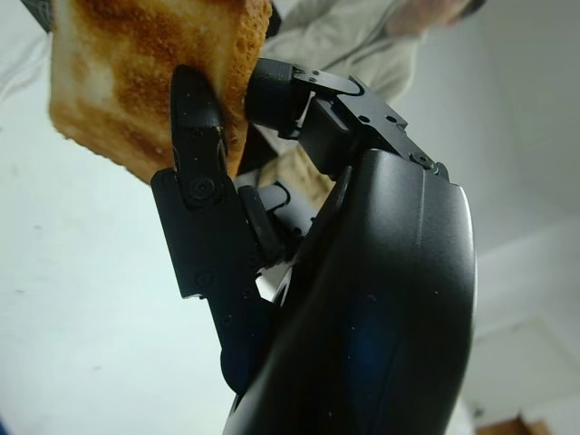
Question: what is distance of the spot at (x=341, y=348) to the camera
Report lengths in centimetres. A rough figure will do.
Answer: about 5 cm

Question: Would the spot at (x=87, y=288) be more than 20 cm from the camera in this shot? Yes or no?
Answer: yes

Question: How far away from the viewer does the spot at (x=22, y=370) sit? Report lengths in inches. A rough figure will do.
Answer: about 8 in

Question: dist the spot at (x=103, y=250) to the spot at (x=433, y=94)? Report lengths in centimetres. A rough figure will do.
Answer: about 284 cm

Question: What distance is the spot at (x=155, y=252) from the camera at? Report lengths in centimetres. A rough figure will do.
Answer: about 40 cm

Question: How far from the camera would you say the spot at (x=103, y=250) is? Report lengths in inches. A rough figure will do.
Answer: about 13 in

